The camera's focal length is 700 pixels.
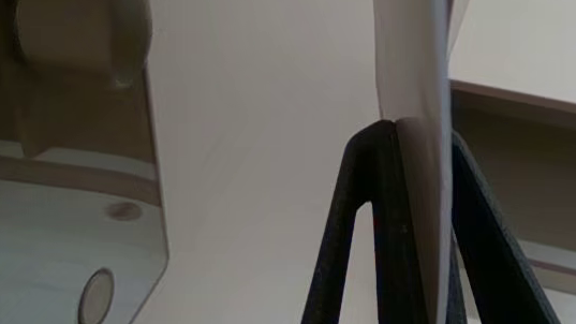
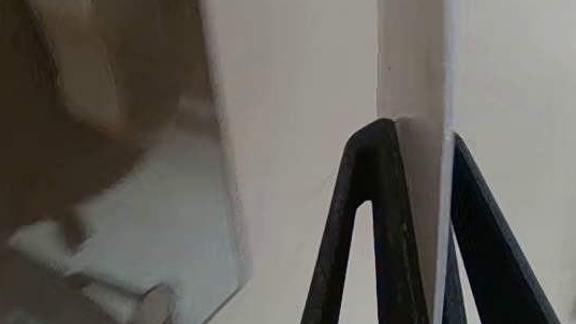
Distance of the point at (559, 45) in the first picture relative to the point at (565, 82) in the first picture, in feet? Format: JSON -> {"estimate_ft": 0.4}
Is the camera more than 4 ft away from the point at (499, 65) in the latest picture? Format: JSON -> {"estimate": false}
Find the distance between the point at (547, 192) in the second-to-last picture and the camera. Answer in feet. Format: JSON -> {"estimate_ft": 4.6}
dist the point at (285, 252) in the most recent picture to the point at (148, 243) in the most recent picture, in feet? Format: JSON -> {"estimate_ft": 0.3}
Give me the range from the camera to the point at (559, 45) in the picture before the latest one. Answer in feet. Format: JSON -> {"estimate_ft": 4.1}
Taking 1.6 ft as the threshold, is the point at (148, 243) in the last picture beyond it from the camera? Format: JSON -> {"estimate": false}
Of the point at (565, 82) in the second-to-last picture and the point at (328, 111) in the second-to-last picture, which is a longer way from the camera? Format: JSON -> {"estimate": "point at (565, 82) in the second-to-last picture"}
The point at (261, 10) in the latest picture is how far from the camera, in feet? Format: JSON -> {"estimate_ft": 0.8}
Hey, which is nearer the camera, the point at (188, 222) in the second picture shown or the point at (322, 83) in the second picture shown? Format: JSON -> {"estimate": "point at (188, 222) in the second picture shown"}
